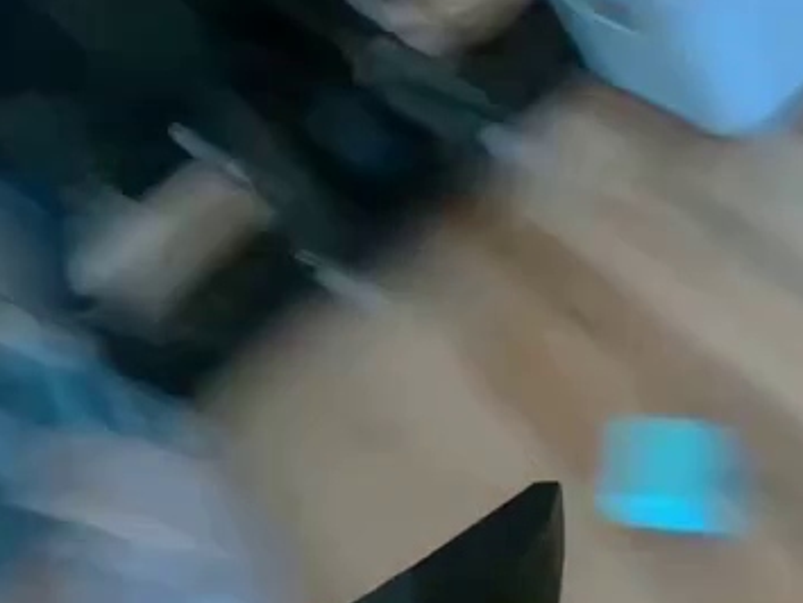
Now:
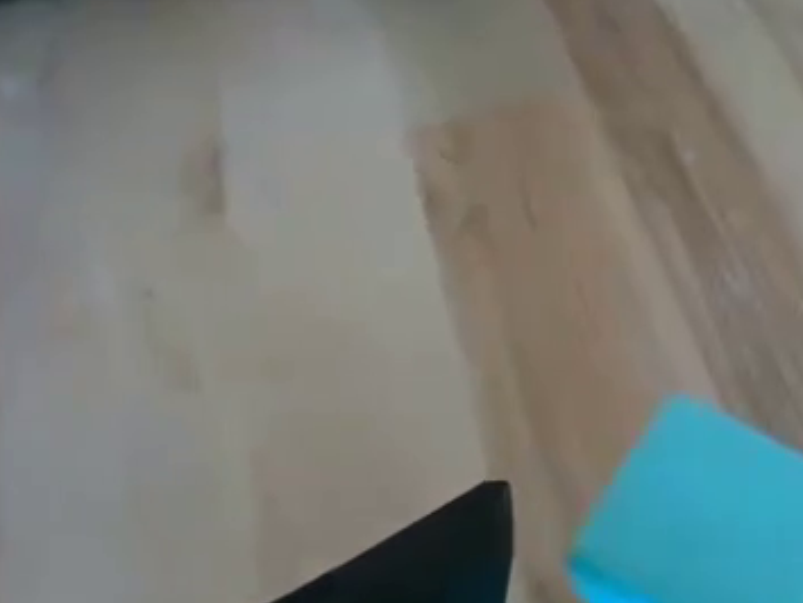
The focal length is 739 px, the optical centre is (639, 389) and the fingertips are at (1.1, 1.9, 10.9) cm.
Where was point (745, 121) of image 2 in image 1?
[615, 272]
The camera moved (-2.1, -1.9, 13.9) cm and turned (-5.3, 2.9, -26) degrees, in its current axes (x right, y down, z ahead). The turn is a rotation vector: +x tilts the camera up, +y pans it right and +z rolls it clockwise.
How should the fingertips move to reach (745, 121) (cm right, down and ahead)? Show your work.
Match in image 1: (615, 272)
Lens distortion: small
Corrected for the turn = (615, 272) rotated by (5.3, -2.9, 26) degrees = (648, 196)
Shift in x = 648 - 745 = -97 px
Pixels from centre = 648 - 639 = 9 px
Depth = (focal length * move right - pixels from centre * move ahead) / shift = (739 * (-2.1) - 9 * 13.9) / (-97) = (-1551.9 - 125.1) / (-97) = -1677 / (-97) = 17.3 cm
Right of the camera = (x - centre x) * depth / focal length = (745 - 639) * 17.3 / 739 = 2.5 cm
Down from the camera = (y - centre y) * depth / focal length = (121 - 389) * 17.3 / 739 = -6.3 cm
From the fingertips = (right, down, depth) - fingertips = (2.5, -6.3, 17.3) - (1.1, 1.9, 10.9) = (1.4, -8.2, 6.4) cm
Would the fingertips close on that exact spot? no
